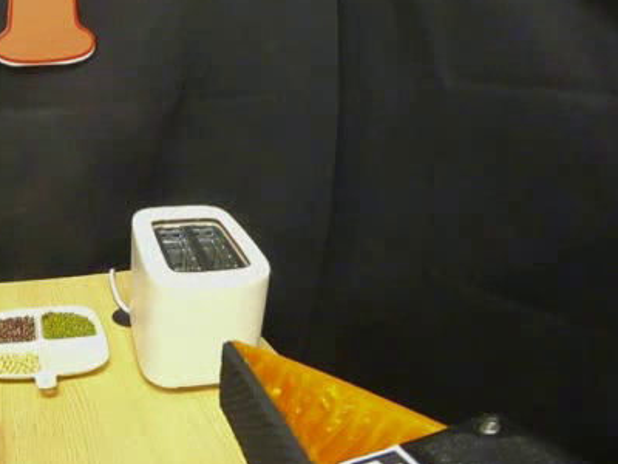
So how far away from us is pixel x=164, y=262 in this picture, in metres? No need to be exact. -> The range from the camera to pixel x=164, y=262 is 0.46 m.
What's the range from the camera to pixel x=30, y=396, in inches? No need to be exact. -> Pixel x=30, y=396 is at a depth of 17 in.
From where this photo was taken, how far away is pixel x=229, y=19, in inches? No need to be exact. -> The estimated depth of pixel x=229, y=19 from the camera is 31 in.
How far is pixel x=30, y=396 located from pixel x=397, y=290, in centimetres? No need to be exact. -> Going straight from pixel x=30, y=396 to pixel x=397, y=290 covers 67 cm.
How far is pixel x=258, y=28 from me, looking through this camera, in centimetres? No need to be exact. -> The distance from the camera to pixel x=258, y=28 is 82 cm.
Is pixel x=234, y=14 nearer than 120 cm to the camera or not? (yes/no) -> yes
